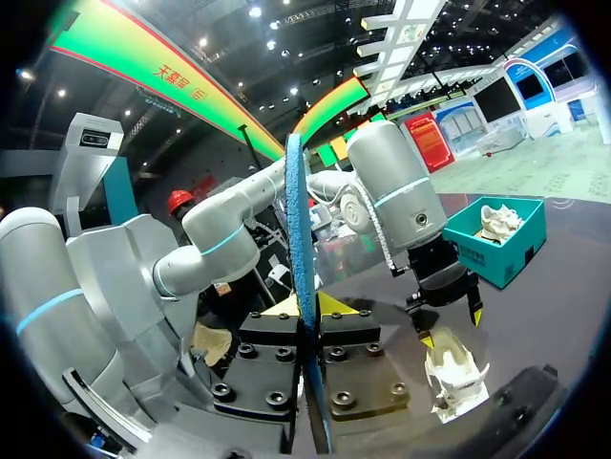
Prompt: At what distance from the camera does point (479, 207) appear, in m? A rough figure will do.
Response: About 0.7 meters

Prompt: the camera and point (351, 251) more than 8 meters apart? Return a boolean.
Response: False

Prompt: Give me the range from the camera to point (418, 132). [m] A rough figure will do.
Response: About 6.4 meters

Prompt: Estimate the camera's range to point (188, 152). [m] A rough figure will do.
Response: About 6.7 meters

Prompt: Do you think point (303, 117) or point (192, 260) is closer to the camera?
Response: Point (192, 260)

